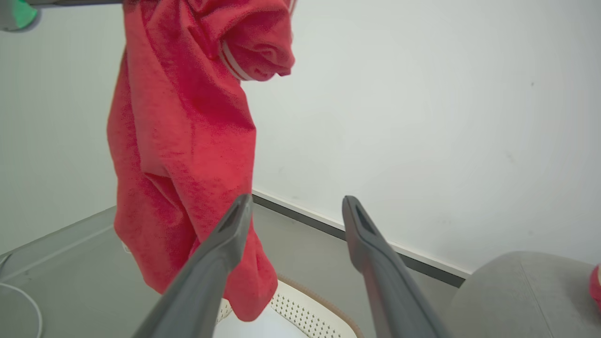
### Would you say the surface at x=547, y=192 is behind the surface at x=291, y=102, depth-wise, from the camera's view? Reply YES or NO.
NO

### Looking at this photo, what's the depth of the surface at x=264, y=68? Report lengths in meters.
Looks like 0.170 m.

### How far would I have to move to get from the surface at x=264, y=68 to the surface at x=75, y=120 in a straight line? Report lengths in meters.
They're about 0.716 m apart.

